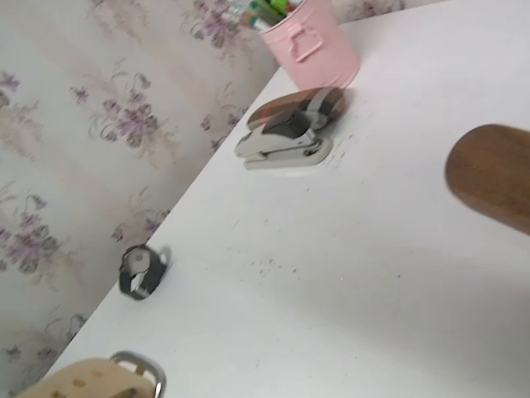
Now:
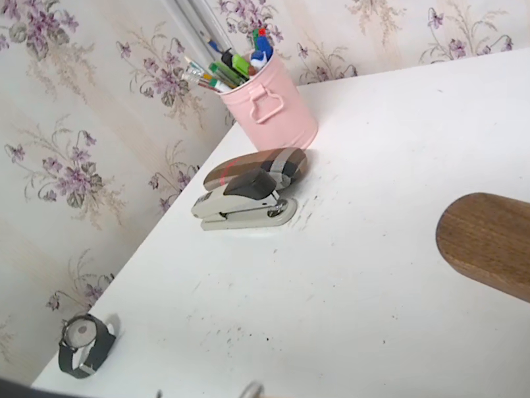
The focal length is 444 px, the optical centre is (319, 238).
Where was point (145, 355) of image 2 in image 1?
[190, 282]
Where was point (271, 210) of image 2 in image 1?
[307, 149]
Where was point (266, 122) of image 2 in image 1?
[305, 61]
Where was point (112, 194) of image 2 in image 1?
[166, 135]
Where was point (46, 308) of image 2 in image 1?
[111, 238]
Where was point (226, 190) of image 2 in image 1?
[264, 129]
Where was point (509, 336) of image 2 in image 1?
[520, 272]
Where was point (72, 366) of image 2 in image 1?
[130, 289]
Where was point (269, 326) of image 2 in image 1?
[297, 259]
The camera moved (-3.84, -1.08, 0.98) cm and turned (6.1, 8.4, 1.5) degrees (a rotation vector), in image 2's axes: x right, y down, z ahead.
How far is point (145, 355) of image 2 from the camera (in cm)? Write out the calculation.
Match in image 1: (190, 282)
Lens distortion: small, but non-square pixels can throw off triangulation
Depth by eye ≈ 49.6 cm
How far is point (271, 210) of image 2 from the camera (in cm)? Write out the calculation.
Match in image 1: (307, 149)
Lens distortion: small, but non-square pixels can throw off triangulation
Depth by eye ≈ 52.9 cm
